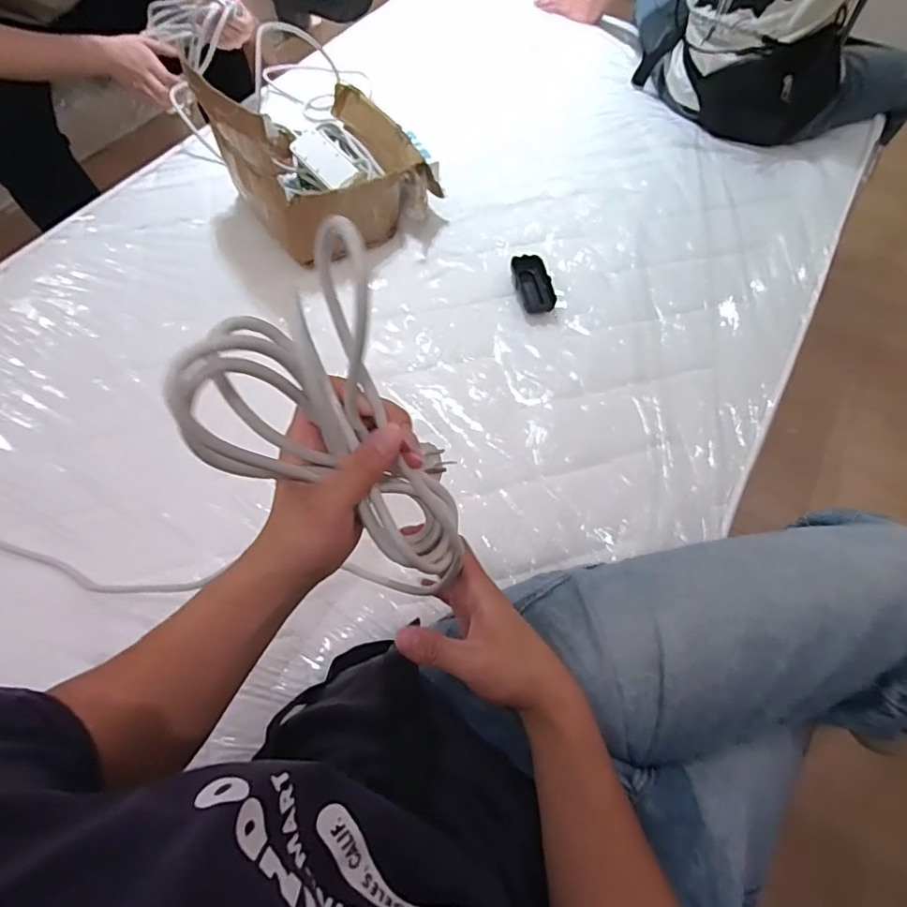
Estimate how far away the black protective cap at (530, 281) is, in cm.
85.0
